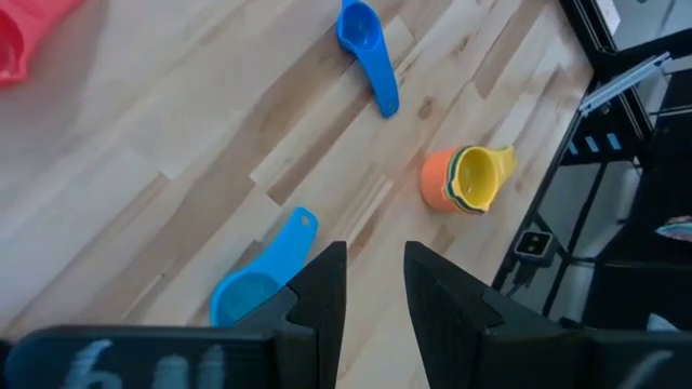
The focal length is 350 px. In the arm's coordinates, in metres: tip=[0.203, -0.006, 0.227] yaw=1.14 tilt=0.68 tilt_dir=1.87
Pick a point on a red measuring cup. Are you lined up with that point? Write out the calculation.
Red measuring cup: pixel (29, 16)
Spot straight below the gripper: (223, 238)
Error right in the image ≈ -0.136 m
Error up in the image ≈ 0.152 m
Image right, in the arm's axes = (cos(yaw), sin(yaw)) = (cos(1.14), sin(1.14)) = (0.418, 0.909)
Image up, in the arm's axes = (-sin(yaw), cos(yaw)) = (-0.909, 0.418)
Move = error right × image right + error up × image up = -0.136 × (0.418, 0.909) + 0.152 × (-0.909, 0.418) = (-0.195, -0.060) m
Goal = tip + move = (0.203, -0.006) + (-0.195, -0.060) = (0.008, -0.066) m
Distance to move = √((-0.195)² + (-0.060)²) = 0.204 m
Lined up (within 0.02 m)? 0.204 ≥ 0.02, so no
